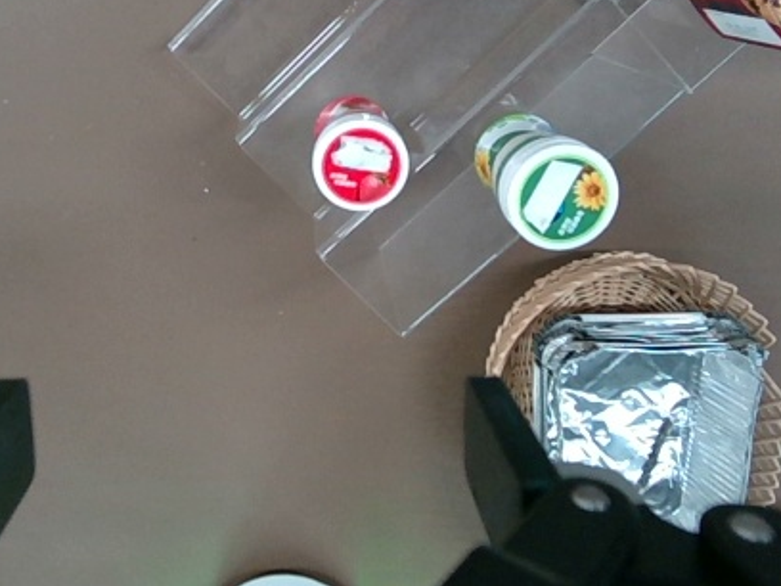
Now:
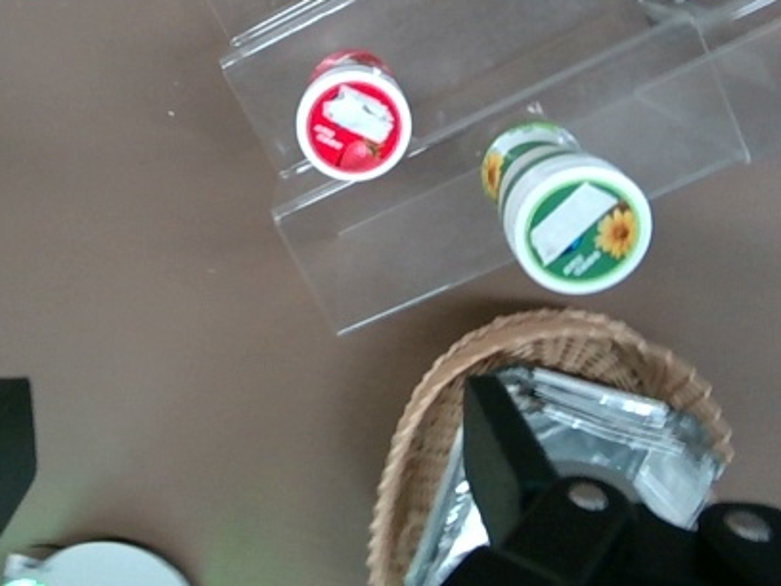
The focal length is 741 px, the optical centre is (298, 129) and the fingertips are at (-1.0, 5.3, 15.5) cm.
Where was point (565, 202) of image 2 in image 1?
[542, 179]
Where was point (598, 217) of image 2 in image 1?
[571, 183]
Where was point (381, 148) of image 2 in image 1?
[388, 176]
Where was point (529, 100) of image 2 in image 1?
[501, 94]
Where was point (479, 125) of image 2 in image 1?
[466, 127]
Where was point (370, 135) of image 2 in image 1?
[376, 168]
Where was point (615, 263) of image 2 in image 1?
[597, 215]
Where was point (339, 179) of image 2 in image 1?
[362, 210]
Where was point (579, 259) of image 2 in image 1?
[567, 220]
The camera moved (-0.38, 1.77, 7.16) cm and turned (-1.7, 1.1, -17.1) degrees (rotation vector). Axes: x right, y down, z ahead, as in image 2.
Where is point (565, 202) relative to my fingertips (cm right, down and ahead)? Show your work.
Same point in image 1: (542, 179)
Lens distortion: small
With the camera's turn undone = (542, 179) rotated by (1.7, -1.1, 17.1) degrees = (504, 224)
Shift in x = 504 - 565 = -61 px
Pixels from centre = 504 - 298 = 206 px
Depth = (focal length × move right - pixels from centre × move ahead) / shift = (741 × (-0.38) - 206 × 7.16) / (-61) = (-281.58 - 1474.96) / (-61) = -1756.54 / (-61) = 28.8 cm
Right of the camera = (x - centre x) × depth / focal length = (565 - 298) × 28.8 / 741 = 10.4 cm
Down from the camera = (y - centre y) × depth / focal length = (202 - 129) × 28.8 / 741 = 2.8 cm
From the fingertips = (right, down, depth) - fingertips = (10.4, 2.8, 28.8) - (-1.0, 5.3, 15.5) = (11.4, -2.5, 13.3) cm
Is that point where the fingertips would close? no
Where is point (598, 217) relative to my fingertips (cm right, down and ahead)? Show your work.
Same point in image 1: (571, 183)
Lens distortion: small
With the camera's turn undone = (571, 183) rotated by (1.7, -1.1, 17.1) degrees = (530, 236)
Shift in x = 530 - 598 = -68 px
Pixels from centre = 530 - 298 = 232 px
Depth = (focal length × move right - pixels from centre × move ahead) / shift = (741 × (-0.38) - 232 × 7.16) / (-68) = (-281.58 - 1661.12) / (-68) = -1942.7 / (-68) = 28.6 cm
Right of the camera = (x - centre x) × depth / focal length = (598 - 298) × 28.6 / 741 = 11.6 cm
Down from the camera = (y - centre y) × depth / focal length = (217 - 129) × 28.6 / 741 = 3.4 cm
From the fingertips = (right, down, depth) - fingertips = (11.6, 3.4, 28.6) - (-1.0, 5.3, 15.5) = (12.6, -1.9, 13.1) cm
Is that point where the fingertips would close? no
